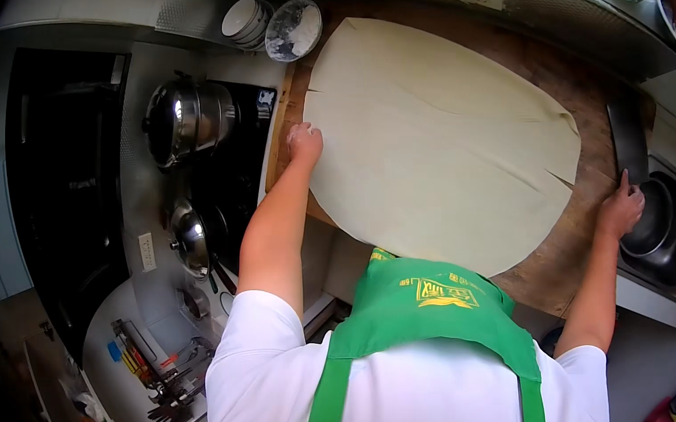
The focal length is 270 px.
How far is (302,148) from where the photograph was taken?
579 millimetres

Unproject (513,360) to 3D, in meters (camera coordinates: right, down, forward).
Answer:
(0.175, 0.160, 0.209)

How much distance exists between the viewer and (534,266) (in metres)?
0.510

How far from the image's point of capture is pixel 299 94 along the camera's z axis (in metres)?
0.707

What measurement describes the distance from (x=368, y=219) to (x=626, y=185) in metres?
0.628

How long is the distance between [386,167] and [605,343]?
58.0 centimetres

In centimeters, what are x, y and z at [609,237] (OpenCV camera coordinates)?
(51.1, 6.0, 32.5)

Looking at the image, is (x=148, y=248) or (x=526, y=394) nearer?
(x=526, y=394)

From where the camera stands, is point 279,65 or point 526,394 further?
point 279,65

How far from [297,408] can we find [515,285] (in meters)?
0.582

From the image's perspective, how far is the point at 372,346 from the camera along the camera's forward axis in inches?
9.43

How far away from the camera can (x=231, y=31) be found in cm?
63.6

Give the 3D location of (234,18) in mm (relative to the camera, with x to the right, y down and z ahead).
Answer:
(-335, -569, 631)

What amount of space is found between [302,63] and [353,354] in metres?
0.708

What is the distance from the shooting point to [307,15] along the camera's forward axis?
60.4 centimetres

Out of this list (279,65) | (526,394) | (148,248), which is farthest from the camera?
(148,248)

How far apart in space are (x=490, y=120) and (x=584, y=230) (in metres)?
0.345

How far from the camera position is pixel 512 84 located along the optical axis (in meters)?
0.423

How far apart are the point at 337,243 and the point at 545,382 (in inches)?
63.38

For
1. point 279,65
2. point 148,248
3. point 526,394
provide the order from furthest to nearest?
point 148,248 → point 279,65 → point 526,394

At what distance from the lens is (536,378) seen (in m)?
0.187

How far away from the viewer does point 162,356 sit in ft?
3.051
